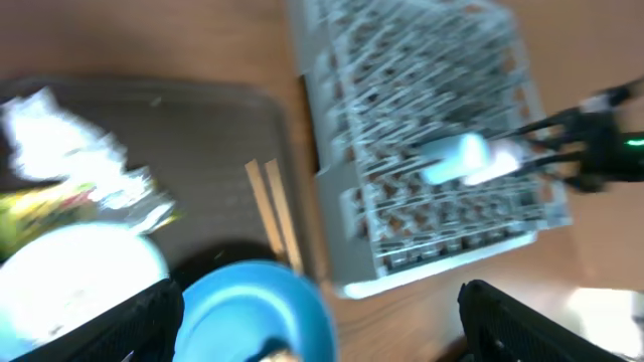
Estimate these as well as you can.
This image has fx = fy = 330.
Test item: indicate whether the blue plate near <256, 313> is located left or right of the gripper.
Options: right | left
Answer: left
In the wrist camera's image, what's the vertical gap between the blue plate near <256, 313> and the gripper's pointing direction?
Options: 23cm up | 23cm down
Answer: 23cm down
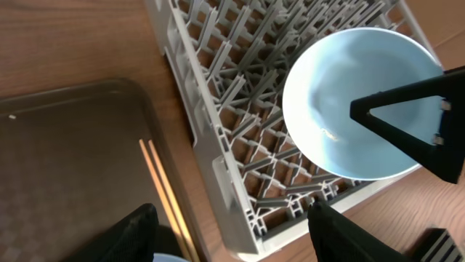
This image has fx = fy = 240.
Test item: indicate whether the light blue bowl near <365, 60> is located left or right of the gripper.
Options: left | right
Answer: right
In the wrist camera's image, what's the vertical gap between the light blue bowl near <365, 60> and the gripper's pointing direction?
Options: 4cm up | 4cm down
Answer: 4cm up
